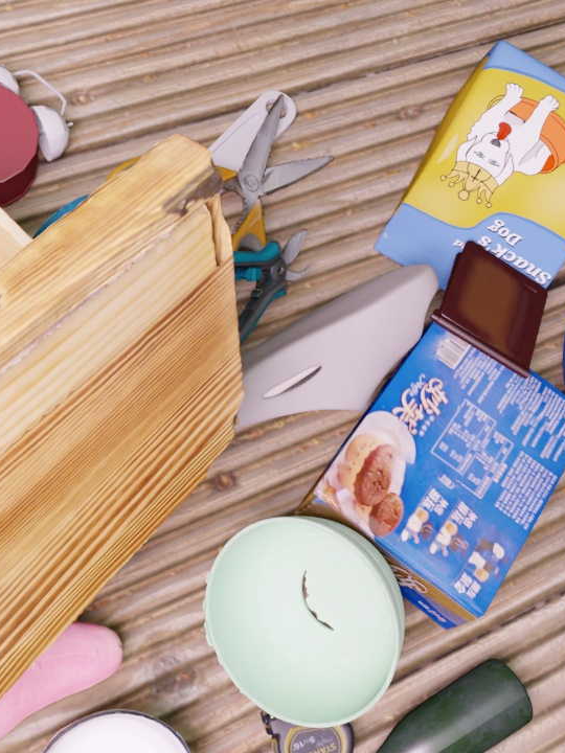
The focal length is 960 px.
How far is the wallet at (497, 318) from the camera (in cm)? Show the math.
Edge pixels: (467, 242), (524, 377)
True size ≈ 12.2 cm
Apparent size = sqrt((524 - 467)^2 + (377 - 242)^2) = 147 px
Depth = focal length * true size / apparent size = 960 * 12.2 / 147 = 79.7 cm
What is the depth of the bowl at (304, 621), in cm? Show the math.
Edge pixels: (305, 516), (305, 727)
True size ≈ 15.4 cm
Apparent size = 727 - 516 = 211 px
Depth = focal length * true size / apparent size = 960 * 15.4 / 211 = 70.1 cm
